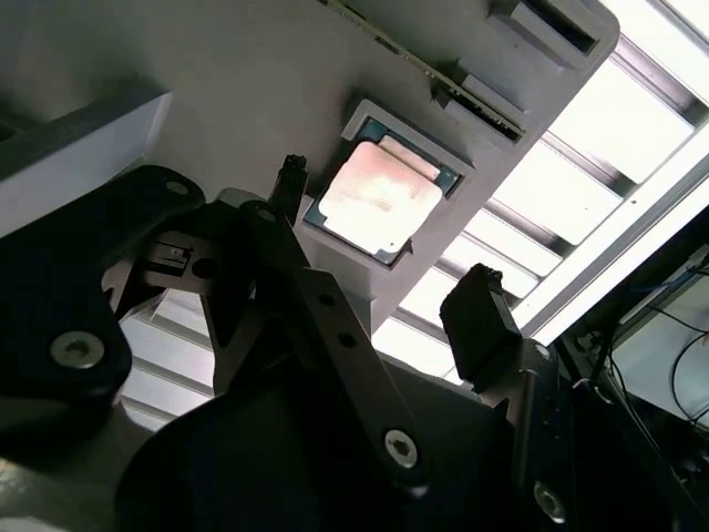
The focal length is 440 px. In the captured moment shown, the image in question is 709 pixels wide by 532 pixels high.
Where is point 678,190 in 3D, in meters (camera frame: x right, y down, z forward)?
(0.155, -0.035, 0.207)

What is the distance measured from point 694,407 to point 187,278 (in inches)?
66.81

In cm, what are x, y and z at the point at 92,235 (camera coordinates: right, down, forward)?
(-4.7, -0.5, 7.9)

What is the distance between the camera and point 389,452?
2.42 inches

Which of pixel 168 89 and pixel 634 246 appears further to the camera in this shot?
pixel 634 246

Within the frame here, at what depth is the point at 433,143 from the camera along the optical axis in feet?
0.590

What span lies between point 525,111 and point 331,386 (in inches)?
6.21

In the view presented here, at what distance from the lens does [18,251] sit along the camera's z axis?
0.069 meters

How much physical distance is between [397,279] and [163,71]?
0.467ft

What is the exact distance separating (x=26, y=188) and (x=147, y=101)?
0.073 m

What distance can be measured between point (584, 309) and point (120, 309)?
23.7 centimetres

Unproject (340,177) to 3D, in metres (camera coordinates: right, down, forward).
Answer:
(-0.005, -0.036, 0.185)

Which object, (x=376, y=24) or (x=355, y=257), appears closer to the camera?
(x=376, y=24)

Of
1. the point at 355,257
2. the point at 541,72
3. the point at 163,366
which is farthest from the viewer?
the point at 163,366

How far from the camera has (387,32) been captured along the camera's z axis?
0.168 metres

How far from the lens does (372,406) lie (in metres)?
0.067

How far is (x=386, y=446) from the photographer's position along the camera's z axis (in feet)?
0.205

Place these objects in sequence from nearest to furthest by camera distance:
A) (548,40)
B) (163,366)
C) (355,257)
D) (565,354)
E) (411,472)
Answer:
(411,472), (548,40), (355,257), (163,366), (565,354)

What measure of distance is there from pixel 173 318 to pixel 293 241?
0.181 metres

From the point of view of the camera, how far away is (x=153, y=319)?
0.258 metres

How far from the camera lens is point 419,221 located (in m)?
0.195

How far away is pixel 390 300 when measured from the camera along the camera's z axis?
23.7 cm
